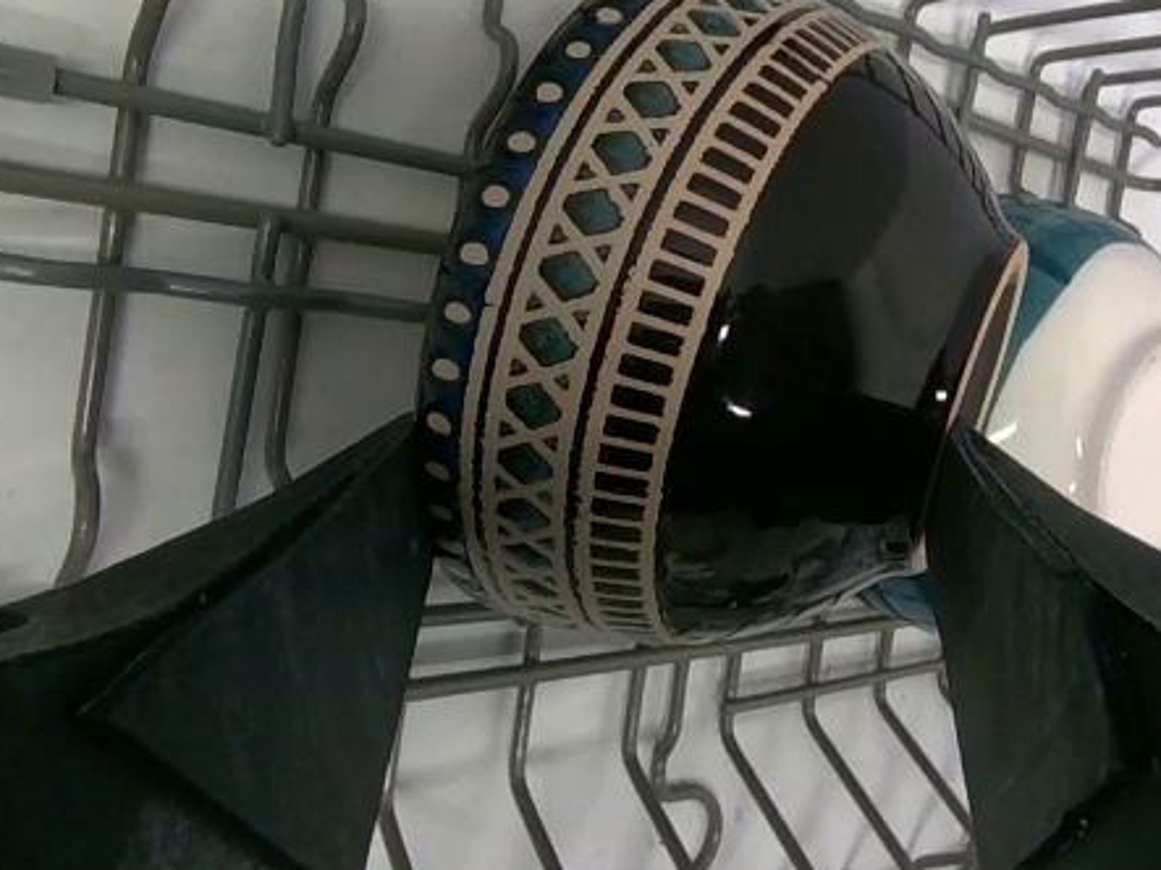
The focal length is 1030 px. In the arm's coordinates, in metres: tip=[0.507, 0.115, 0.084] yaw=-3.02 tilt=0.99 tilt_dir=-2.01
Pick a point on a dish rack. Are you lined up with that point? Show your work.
Dish rack: pixel (779, 735)
Going straight down, the gripper lands at: (678, 439)
Error right in the picture ≈ -0.057 m, after correcting for the viewing angle (in raw pixels, the point is right of the landing spot)
Error up in the picture ≈ 0.009 m, after correcting for the viewing angle (in raw pixels, the point is below the landing spot)
Picture right, in the arm's axes = (cos(yaw), sin(yaw)) = (cos(-3.02), sin(-3.02)) = (-0.993, -0.121)
Picture up, in the arm's axes = (-sin(yaw), cos(yaw)) = (0.121, -0.993)
Move = error right × picture right + error up × picture up = -0.057 × (-0.993, -0.121) + 0.009 × (0.121, -0.993) = (0.058, -0.002) m
New position = tip + move = (0.507, 0.115) + (0.058, -0.002) = (0.565, 0.113) m
Distance to move = √(0.058² + (-0.002)²) = 0.058 m
Lined up (within 0.02 m)? 0.058 ≥ 0.02, so no
